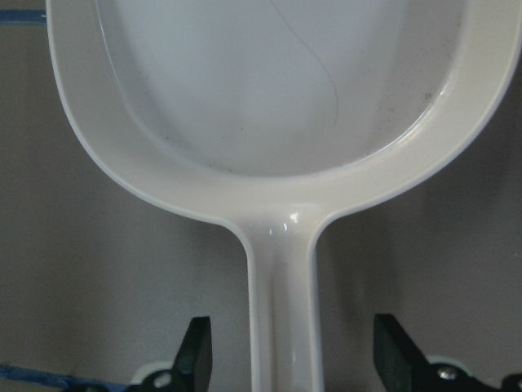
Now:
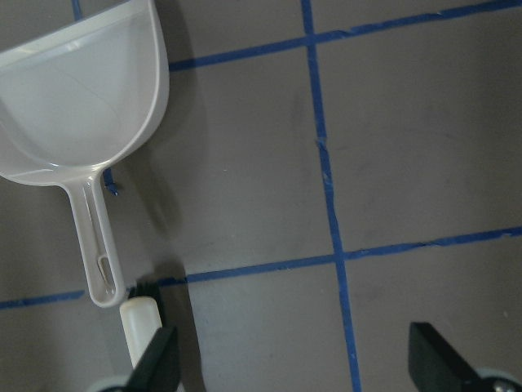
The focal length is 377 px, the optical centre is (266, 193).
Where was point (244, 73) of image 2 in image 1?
out of view
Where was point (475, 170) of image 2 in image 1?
out of view
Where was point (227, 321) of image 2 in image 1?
out of view
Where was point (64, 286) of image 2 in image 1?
out of view
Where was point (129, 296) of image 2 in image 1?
out of view
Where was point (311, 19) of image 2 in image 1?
out of view
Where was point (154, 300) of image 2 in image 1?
out of view
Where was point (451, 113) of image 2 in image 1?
out of view
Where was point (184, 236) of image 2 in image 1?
out of view
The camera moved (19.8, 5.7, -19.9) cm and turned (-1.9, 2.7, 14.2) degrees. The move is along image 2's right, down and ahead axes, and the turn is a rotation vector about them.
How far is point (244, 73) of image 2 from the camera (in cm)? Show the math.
Match in image 1: out of view, so can't triangulate
Depth ≈ 41.8 cm
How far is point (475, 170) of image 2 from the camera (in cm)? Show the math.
Match in image 1: out of view, so can't triangulate
Depth ≈ 41.4 cm
